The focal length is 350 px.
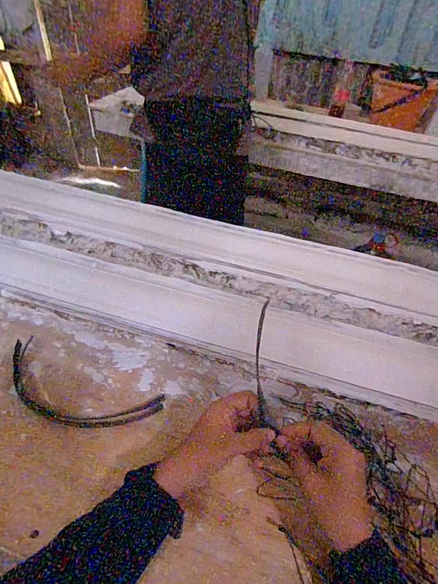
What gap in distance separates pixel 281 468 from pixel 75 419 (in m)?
0.27

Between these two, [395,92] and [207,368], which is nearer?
[207,368]

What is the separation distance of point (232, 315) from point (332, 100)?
160.4 cm

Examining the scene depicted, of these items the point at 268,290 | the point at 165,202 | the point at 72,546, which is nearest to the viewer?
the point at 72,546

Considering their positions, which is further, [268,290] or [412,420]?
[268,290]

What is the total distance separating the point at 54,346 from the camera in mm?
535

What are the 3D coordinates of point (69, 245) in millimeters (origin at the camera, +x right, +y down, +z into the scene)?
(-294, -90, 711)

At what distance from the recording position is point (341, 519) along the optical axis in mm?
372

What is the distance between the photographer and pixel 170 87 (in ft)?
3.39

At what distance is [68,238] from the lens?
0.70 metres

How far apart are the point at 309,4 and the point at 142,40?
1.47 m

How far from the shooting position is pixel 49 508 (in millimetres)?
376

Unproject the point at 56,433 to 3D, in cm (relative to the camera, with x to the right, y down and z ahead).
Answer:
(-20.6, 18.1, 43.9)

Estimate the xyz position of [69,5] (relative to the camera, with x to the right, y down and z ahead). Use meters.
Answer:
(-0.892, -1.708, 2.262)

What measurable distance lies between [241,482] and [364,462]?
159 millimetres

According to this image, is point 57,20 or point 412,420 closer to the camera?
point 412,420

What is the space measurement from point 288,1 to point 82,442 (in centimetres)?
236.4

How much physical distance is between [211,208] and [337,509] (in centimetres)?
103.1

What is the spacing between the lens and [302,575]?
1.098 ft

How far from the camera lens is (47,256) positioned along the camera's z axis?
2.048ft

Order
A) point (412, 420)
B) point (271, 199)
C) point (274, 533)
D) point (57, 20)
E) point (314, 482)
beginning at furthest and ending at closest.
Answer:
point (57, 20)
point (271, 199)
point (412, 420)
point (314, 482)
point (274, 533)

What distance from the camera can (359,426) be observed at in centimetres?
45.8

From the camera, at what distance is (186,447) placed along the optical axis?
0.42 metres
